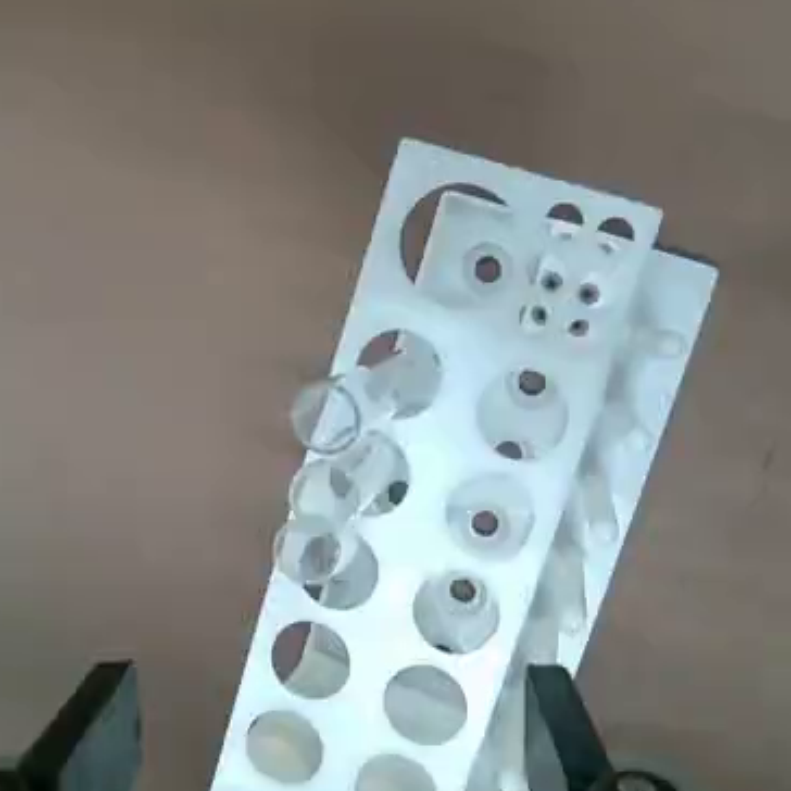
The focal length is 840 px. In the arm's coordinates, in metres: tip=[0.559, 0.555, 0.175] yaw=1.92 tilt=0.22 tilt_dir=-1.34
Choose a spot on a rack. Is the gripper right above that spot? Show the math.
Rack: at (450, 446)
Spot straight below the gripper: (408, 576)
Offset right in the image ≈ 0.011 m
Offset up in the image ≈ 0.034 m
Image right, in the arm's axes = (cos(yaw), sin(yaw)) = (cos(1.92), sin(1.92)) = (-0.342, 0.940)
Image up, in the arm's axes = (-sin(yaw), cos(yaw)) = (-0.940, -0.342)
Move = offset right · image right + offset up · image up = 0.011 · (-0.342, 0.940) + 0.034 · (-0.940, -0.342) = (-0.036, -0.001) m
Target = tip + move = (0.559, 0.555) + (-0.036, -0.001) = (0.523, 0.554) m
Distance to move = √((-0.036)² + (-0.001)²) = 0.036 m
Lined up (within 0.02 m)? 0.036 ≥ 0.02, so no
